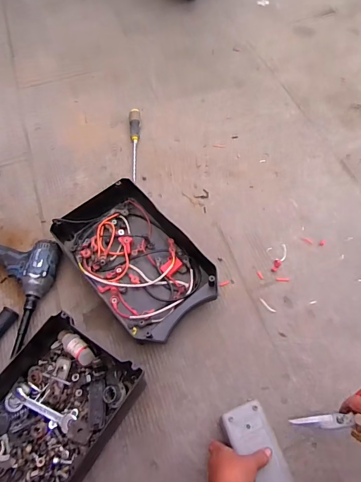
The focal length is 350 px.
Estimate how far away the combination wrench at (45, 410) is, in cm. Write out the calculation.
Opposite edges: (16, 387), (71, 425)
True span parallel to the image plane ~ 12.0 cm
Span in the image = sqrt((71 - 16)**2 + (425 - 387)**2) = 67 px
Distance from the camera = focal length * true span / span in the image = 350 * 12.0 / 67 = 62.7 cm
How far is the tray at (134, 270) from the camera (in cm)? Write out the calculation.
Opposite edges: (60, 217), (165, 342)
True span parallel to the image plane ~ 35.4 cm
Span in the image = sqrt((165 - 60)**2 + (342 - 217)**2) = 163 px
Distance from the camera = focal length * true span / span in the image = 350 * 35.4 / 163 = 76.0 cm
